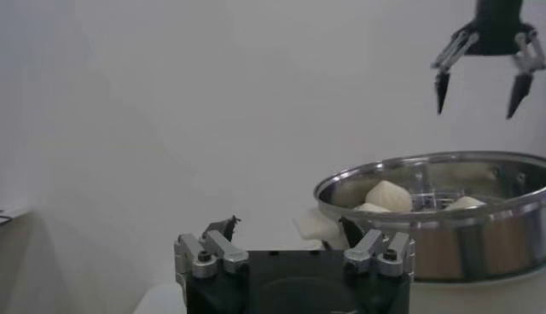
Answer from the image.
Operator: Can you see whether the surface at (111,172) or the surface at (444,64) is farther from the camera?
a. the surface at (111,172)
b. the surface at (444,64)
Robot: a
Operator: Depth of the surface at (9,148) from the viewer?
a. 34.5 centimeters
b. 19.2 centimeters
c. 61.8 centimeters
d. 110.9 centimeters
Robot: c
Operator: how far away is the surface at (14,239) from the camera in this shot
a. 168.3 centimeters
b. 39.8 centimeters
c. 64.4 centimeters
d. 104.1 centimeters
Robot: c
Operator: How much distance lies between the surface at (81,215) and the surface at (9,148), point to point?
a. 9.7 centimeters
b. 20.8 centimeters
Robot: b
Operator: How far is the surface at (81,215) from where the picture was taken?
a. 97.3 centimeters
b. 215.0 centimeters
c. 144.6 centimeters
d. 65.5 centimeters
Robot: d
